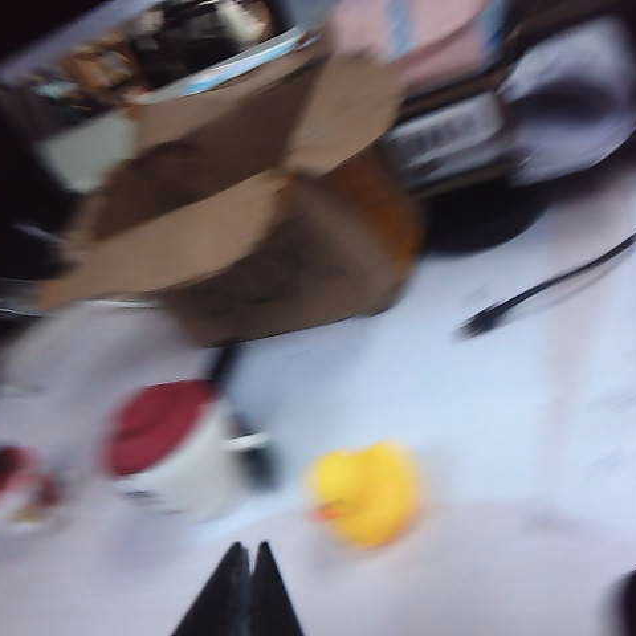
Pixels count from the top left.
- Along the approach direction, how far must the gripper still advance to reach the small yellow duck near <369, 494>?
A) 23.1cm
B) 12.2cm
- B) 12.2cm
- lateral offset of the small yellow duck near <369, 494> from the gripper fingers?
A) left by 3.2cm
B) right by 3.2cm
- B) right by 3.2cm
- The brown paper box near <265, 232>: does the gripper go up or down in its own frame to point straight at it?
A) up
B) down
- B) down
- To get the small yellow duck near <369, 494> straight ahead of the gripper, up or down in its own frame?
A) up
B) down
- B) down
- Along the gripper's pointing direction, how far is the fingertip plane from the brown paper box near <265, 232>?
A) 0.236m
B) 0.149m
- A) 0.236m
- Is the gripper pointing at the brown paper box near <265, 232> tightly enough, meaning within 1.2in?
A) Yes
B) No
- B) No
